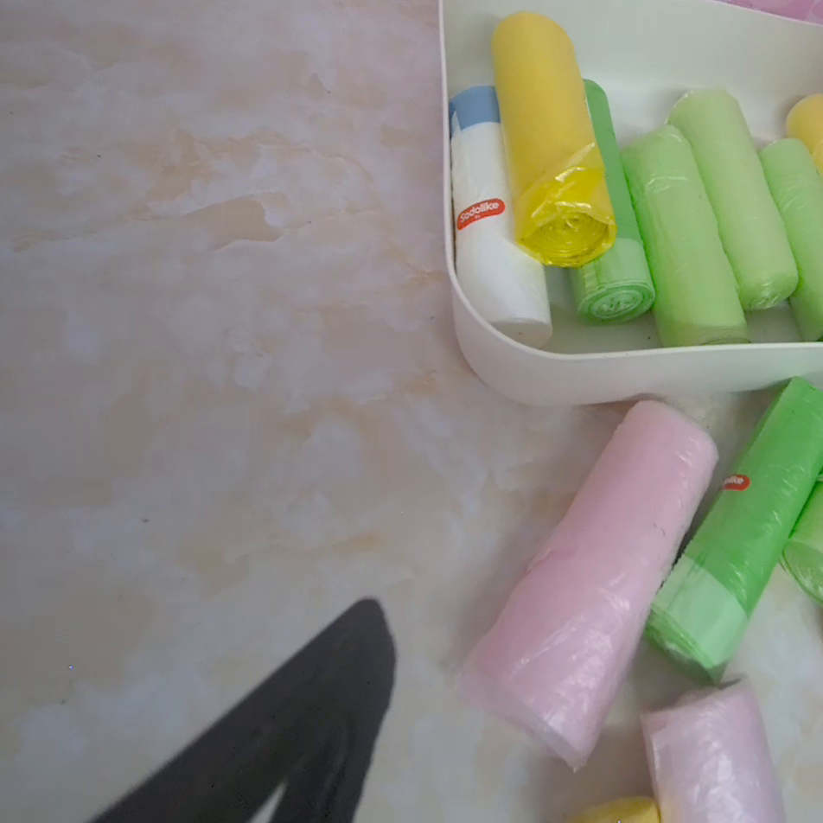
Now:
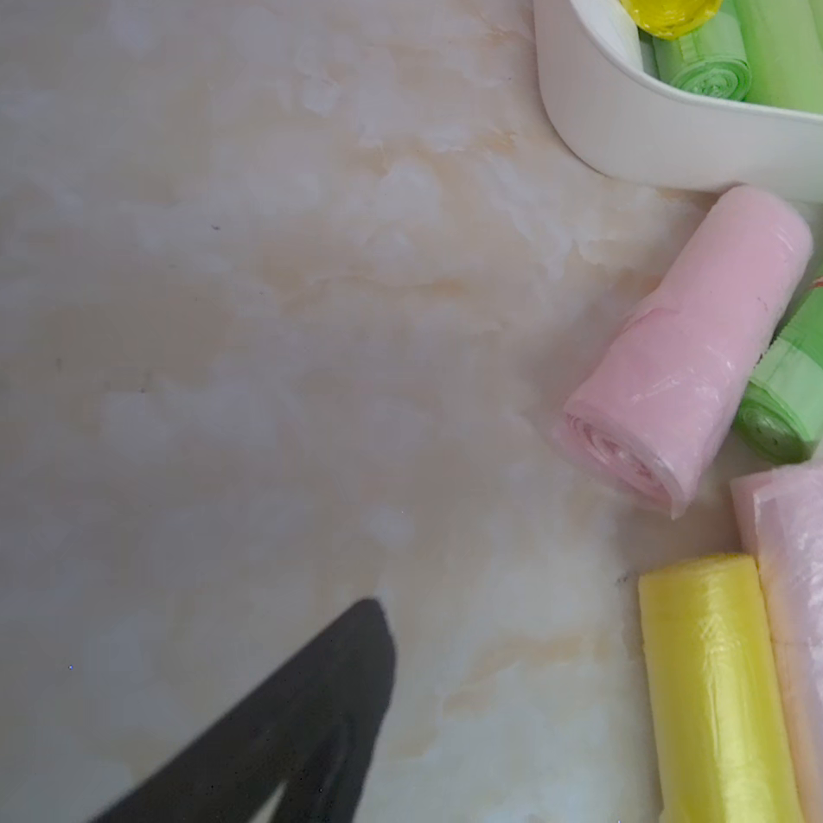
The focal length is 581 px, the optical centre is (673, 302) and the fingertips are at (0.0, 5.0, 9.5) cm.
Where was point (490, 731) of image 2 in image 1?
out of view
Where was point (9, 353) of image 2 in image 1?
out of view
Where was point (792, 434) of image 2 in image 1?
[694, 661]
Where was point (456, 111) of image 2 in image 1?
[378, 361]
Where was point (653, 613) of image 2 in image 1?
out of view
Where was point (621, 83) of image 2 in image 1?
[510, 352]
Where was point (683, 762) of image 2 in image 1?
out of view
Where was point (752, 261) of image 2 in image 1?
[650, 486]
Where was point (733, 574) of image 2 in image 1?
out of view
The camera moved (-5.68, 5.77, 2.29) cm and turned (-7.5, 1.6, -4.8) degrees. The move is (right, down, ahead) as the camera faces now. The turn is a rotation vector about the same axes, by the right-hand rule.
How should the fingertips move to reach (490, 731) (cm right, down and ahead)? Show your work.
In image 1: out of view, so can't triangulate
Estimated depth ≈ 19.0 cm
Right of the camera ≈ -6.0 cm
Down from the camera ≈ 13.2 cm
From the fingertips = (right, down, depth) − fingertips = (-6.0, 13.2, 19.0) − (0.0, 5.0, 9.5) = (-6.0, 8.2, 9.5) cm
Between the fingers? no
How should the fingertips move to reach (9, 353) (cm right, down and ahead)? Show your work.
In image 1: out of view, so can't triangulate
Estimated depth ≈ 17.4 cm
Right of the camera ≈ -20.0 cm
Down from the camera ≈ 1.4 cm
From the fingertips = (right, down, depth) − fingertips = (-20.0, 1.4, 17.4) − (0.0, 5.0, 9.5) = (-20.0, -3.6, 7.9) cm
Between the fingers? no
